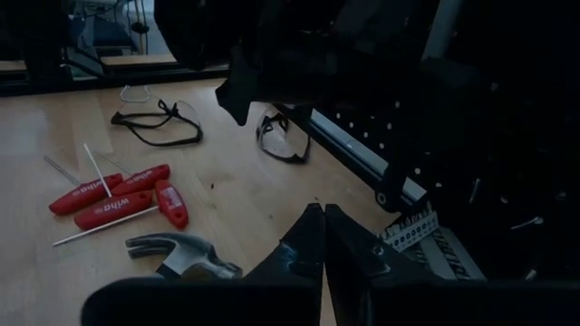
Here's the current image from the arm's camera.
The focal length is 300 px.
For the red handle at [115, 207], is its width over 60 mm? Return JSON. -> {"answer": false}
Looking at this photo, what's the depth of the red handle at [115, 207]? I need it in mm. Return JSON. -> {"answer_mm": 315}
